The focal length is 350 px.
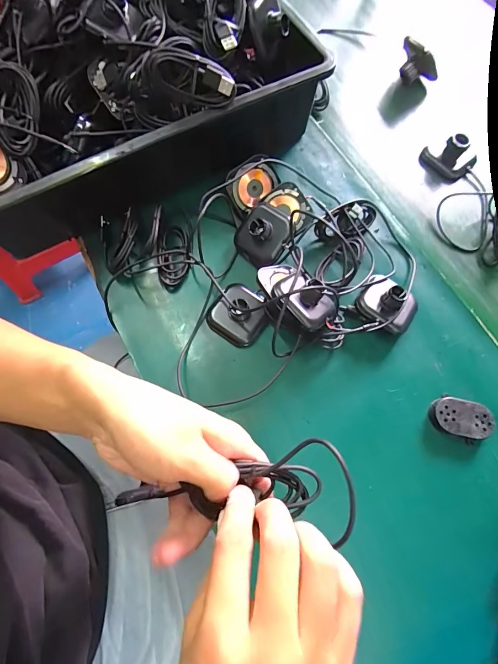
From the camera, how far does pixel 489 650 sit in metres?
0.285

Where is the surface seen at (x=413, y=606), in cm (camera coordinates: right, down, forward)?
(14.2, 23.7, 30.2)

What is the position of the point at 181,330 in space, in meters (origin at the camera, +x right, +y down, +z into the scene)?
(-0.071, -0.001, 0.370)

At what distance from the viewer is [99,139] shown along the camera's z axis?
0.322m

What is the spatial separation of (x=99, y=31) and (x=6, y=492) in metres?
0.435

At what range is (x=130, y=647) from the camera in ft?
1.208

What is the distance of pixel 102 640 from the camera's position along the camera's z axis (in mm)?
357

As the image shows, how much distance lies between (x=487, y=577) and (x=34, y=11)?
0.637 meters

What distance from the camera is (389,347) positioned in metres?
0.364

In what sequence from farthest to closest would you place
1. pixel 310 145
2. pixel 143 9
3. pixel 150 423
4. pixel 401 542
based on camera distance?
pixel 310 145, pixel 143 9, pixel 401 542, pixel 150 423

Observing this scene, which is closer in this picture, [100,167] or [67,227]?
[100,167]

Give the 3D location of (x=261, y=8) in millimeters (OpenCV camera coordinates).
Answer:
(13, -330, 357)

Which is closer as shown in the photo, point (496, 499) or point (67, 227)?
point (496, 499)

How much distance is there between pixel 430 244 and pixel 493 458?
0.236 meters

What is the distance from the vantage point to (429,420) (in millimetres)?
339

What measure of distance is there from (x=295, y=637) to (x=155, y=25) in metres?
0.449

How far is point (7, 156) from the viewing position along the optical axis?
31.3 centimetres

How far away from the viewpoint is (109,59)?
0.336 meters

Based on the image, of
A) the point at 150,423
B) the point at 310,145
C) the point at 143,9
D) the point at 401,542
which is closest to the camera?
the point at 150,423

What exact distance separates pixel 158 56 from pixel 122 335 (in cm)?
25.9

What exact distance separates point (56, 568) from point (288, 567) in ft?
0.937

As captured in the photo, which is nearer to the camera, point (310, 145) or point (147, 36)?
point (147, 36)

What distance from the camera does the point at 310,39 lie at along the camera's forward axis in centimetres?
37.2
